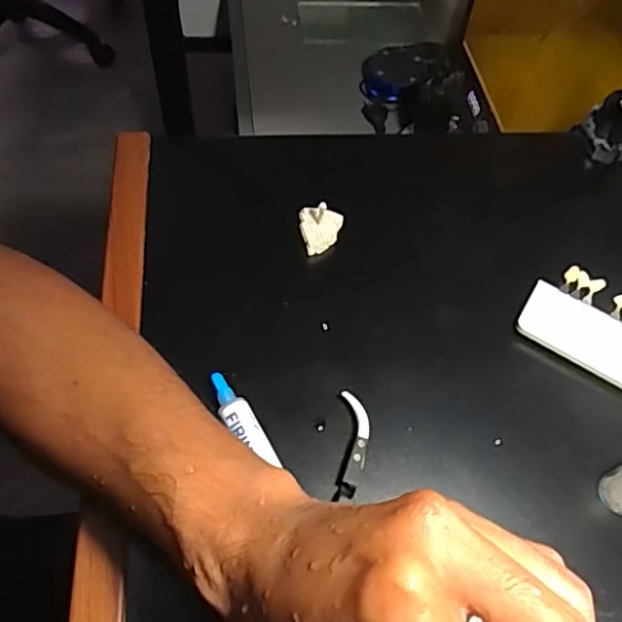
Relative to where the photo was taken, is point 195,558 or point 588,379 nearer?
point 195,558

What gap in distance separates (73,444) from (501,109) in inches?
23.75

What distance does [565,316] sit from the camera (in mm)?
393

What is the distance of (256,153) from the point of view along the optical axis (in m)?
0.483

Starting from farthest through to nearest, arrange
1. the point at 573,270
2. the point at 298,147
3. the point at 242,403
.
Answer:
the point at 298,147 → the point at 573,270 → the point at 242,403

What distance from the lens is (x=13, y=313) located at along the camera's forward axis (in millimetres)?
296

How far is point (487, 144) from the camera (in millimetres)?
502

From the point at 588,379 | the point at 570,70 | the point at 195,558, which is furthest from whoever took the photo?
the point at 570,70

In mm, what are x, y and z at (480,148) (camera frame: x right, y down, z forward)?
(144, -139, 502)

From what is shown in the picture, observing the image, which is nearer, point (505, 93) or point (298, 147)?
point (298, 147)

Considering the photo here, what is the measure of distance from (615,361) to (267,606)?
10.85 inches

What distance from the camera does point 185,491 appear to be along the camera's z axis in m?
0.242

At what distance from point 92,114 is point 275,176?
1300 mm

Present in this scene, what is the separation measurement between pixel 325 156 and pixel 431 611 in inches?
15.29

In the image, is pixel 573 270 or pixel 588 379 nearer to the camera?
pixel 588 379

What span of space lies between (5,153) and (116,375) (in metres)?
1.541

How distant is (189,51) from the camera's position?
1.139m

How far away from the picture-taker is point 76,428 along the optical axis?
27.3cm

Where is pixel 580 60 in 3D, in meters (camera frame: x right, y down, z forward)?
(0.285, -0.264, 0.618)

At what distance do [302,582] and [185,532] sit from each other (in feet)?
0.198

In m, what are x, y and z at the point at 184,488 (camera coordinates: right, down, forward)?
(-0.050, 0.070, 0.243)

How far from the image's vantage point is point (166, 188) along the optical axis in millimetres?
505

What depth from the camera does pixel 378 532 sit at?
18.9cm
